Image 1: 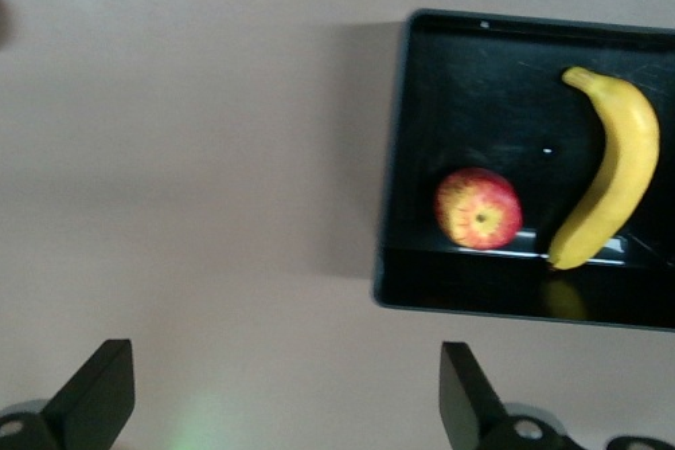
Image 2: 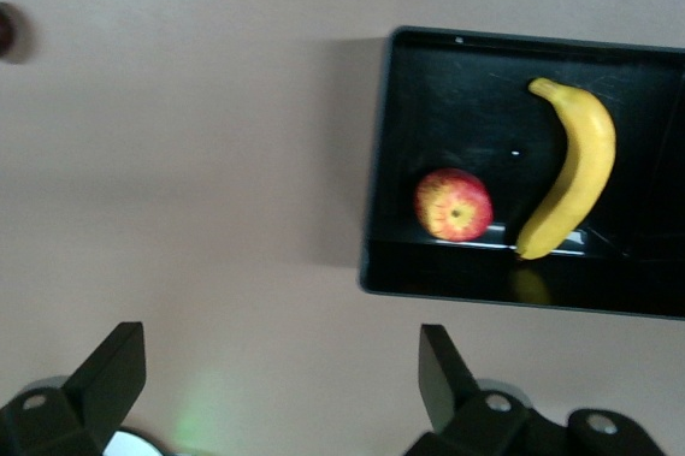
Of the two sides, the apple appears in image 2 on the right.
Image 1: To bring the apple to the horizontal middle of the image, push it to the left.
